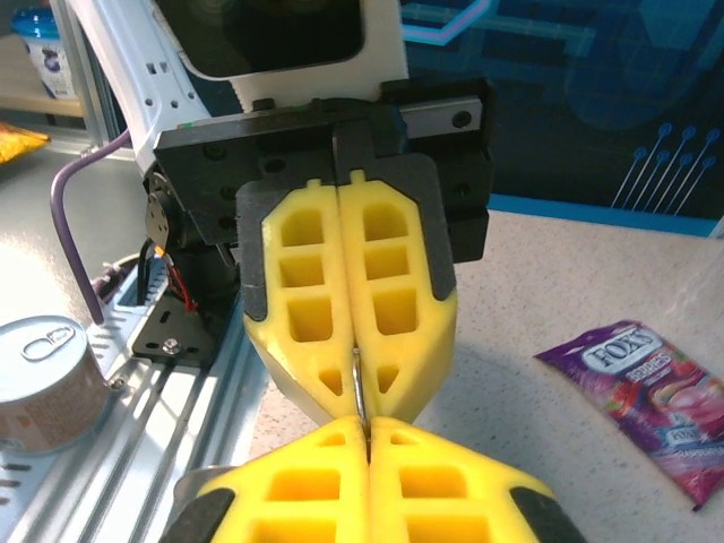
what is distance of the point at 514,364 to the camera
=> It's about 42.4cm away.
Which one is closer up, the point at 348,503 or the point at 570,232?
=> It's the point at 348,503.
Which sits further from the lens, the point at 5,220 or the point at 301,180?
=> The point at 5,220, by depth.
I want to know how far the point at 5,220 is from the point at 301,180.
=> Estimated: 56.1cm.
